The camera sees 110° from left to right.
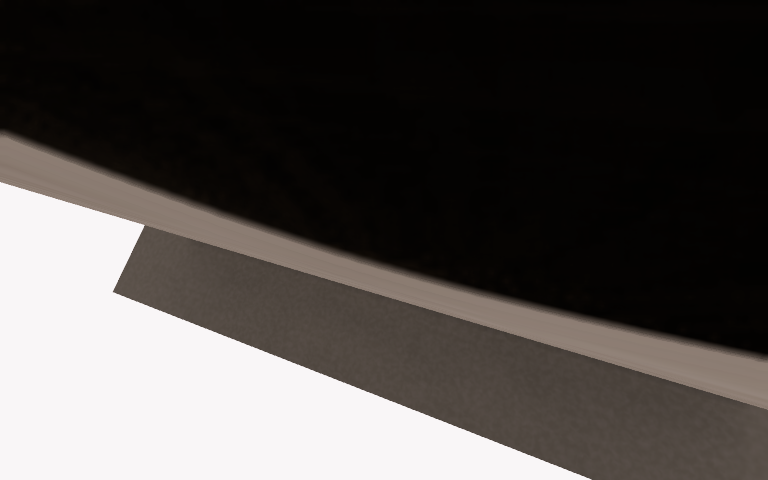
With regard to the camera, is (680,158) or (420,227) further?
(420,227)

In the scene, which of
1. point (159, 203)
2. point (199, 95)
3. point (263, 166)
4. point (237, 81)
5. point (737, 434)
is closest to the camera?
point (159, 203)

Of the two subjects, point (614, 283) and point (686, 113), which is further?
point (614, 283)

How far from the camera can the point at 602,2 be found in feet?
0.218

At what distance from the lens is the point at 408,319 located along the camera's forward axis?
2.457 metres

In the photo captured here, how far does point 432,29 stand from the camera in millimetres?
85

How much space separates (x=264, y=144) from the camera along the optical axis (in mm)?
205

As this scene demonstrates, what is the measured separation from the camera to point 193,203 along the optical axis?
0.656 metres

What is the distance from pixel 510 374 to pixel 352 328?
137.5 centimetres

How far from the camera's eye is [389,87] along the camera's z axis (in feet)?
0.372

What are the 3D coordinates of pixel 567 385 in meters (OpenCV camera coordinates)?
(1.421, 1.126, 2.120)

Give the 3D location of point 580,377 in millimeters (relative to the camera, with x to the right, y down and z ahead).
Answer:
(1520, 1063, 2118)

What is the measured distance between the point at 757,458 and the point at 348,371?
9.481 feet

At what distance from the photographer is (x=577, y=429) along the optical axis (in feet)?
6.696

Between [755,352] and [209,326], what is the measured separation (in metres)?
3.419

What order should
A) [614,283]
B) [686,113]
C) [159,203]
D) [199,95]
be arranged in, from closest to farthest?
[159,203], [686,113], [199,95], [614,283]

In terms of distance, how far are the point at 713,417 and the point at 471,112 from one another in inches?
125.19

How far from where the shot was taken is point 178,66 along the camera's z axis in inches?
5.56

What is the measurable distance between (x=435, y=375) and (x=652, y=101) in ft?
8.327

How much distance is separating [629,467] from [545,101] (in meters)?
2.987

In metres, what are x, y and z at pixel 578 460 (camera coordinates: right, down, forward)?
(1.417, 1.606, 1.995)

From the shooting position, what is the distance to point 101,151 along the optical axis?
1.281ft
